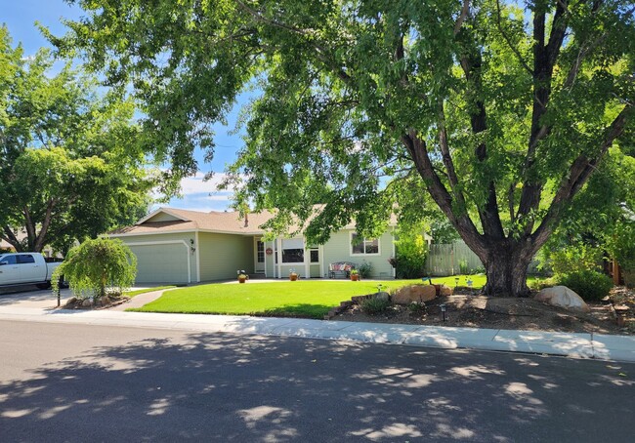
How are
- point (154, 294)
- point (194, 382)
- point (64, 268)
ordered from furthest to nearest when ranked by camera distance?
point (154, 294) > point (64, 268) > point (194, 382)

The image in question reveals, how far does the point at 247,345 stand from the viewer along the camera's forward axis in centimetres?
912

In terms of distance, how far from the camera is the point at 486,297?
469 inches

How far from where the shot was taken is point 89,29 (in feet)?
33.3

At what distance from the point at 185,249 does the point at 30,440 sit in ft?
69.7

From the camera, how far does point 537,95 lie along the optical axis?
10555 millimetres

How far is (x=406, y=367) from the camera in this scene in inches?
280

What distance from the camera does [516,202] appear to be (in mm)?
14211

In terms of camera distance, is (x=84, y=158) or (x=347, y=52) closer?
(x=347, y=52)

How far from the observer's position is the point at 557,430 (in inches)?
177

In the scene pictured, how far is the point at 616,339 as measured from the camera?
8547 millimetres

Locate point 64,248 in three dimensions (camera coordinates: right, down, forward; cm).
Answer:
(-1680, 179, 3053)

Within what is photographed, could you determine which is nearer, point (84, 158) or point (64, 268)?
point (64, 268)

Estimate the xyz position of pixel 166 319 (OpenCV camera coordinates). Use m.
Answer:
(-4.13, 2.69, 12.57)

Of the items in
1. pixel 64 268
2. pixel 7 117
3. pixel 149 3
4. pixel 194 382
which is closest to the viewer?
pixel 194 382

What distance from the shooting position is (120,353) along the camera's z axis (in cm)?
854

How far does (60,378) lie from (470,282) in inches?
440

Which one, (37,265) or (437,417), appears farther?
(37,265)

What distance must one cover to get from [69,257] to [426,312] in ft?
39.3

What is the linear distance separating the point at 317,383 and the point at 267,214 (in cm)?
2455

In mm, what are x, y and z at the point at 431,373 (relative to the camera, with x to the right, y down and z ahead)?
(1669, 2228, 6730)

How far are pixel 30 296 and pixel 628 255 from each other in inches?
896

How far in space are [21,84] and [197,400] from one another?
81.8 ft
